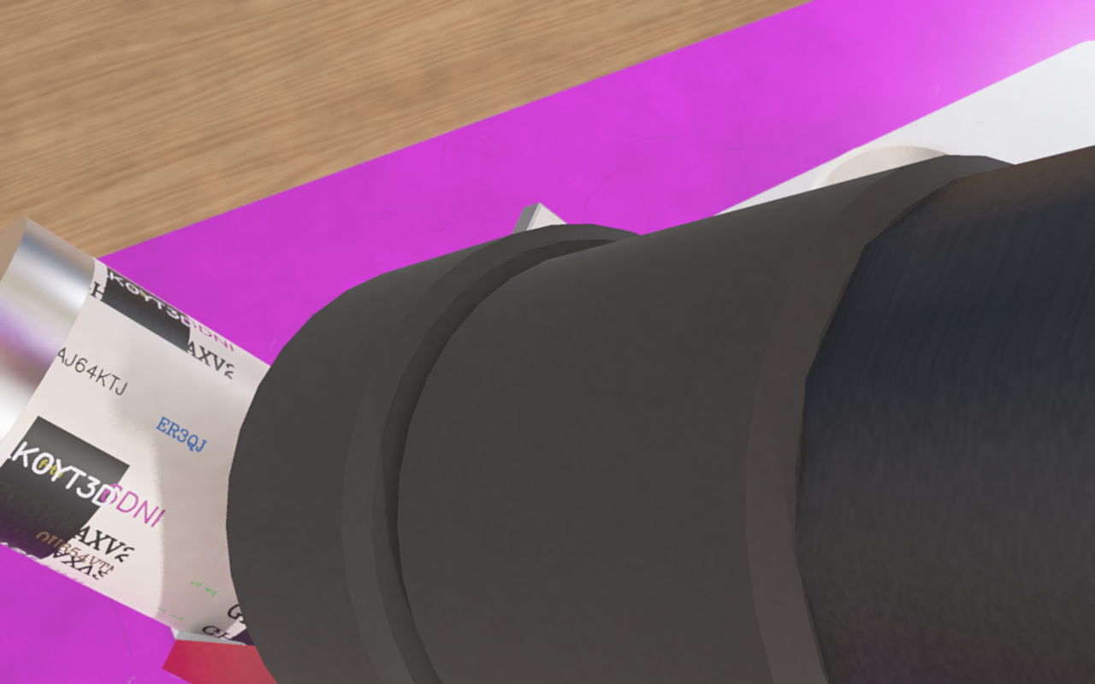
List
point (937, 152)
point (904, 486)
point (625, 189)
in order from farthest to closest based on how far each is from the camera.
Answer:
point (625, 189)
point (937, 152)
point (904, 486)

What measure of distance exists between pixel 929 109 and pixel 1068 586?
60.1 cm

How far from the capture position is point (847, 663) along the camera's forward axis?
0.11 m

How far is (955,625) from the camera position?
0.10 metres

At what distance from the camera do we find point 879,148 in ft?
1.79

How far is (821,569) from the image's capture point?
4.46 inches

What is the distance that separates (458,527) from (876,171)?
43.6cm

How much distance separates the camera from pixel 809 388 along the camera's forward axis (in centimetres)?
11.8

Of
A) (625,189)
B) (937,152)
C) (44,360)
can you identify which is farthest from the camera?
(625,189)

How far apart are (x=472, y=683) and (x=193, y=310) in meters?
0.47

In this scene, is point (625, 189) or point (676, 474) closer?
point (676, 474)

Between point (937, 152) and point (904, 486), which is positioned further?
point (937, 152)

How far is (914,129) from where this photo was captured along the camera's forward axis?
2.148 feet

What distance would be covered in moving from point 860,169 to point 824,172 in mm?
21

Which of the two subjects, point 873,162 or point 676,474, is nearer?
point 676,474

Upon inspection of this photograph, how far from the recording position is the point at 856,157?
0.55 m

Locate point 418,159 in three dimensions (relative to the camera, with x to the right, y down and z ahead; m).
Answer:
(-0.062, -0.088, 0.648)

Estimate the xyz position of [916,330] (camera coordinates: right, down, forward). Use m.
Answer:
(0.030, -0.001, 0.111)

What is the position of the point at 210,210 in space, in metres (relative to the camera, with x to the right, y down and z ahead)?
(-0.417, -0.163, 1.669)

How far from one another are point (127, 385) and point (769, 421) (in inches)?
6.67

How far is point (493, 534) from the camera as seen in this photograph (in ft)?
0.49

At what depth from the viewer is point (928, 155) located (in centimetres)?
54.7
